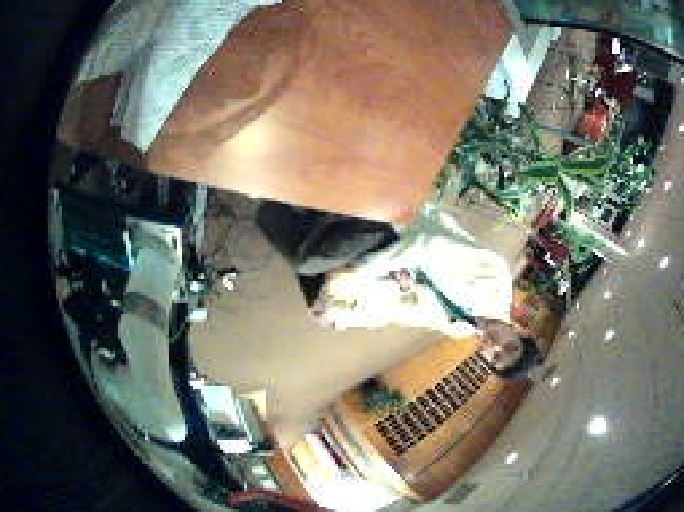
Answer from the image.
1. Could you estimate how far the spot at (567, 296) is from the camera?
Around 377.4 centimeters
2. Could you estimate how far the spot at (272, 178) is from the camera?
Around 29.4 centimeters
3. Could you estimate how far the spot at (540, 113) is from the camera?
Around 128.3 centimeters
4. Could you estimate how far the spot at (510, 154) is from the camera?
Around 45.2 centimeters
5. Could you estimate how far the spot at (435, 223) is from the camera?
Around 74.0 centimeters
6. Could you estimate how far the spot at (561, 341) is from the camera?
Around 324.4 centimeters
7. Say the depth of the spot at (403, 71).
Around 22.6 centimeters
